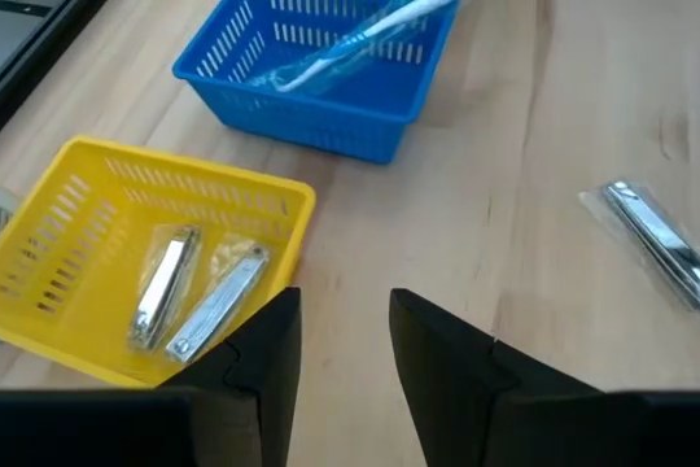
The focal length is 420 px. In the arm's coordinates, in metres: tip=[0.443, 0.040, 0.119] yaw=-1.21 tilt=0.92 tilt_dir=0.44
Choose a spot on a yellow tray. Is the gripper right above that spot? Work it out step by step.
Yellow tray: at (48, 293)
Where the gripper would land: (356, 402)
Offset right in the image ≈ -0.172 m
Offset up in the image ≈ 0.059 m
Image right, in the arm's axes = (cos(yaw), sin(yaw)) = (cos(-1.21), sin(-1.21)) = (0.353, -0.936)
Image up, in the arm's axes = (-sin(yaw), cos(yaw)) = (0.936, 0.353)
Move = offset right × image right + offset up × image up = -0.172 × (0.353, -0.936) + 0.059 × (0.936, 0.353) = (-0.005, 0.182) m
Goal = tip + move = (0.443, 0.040) + (-0.005, 0.182) = (0.438, 0.222) m
Distance to move = √((-0.005)² + 0.182²) = 0.182 m
Lined up (within 0.02 m)? 0.182 ≥ 0.02, so no
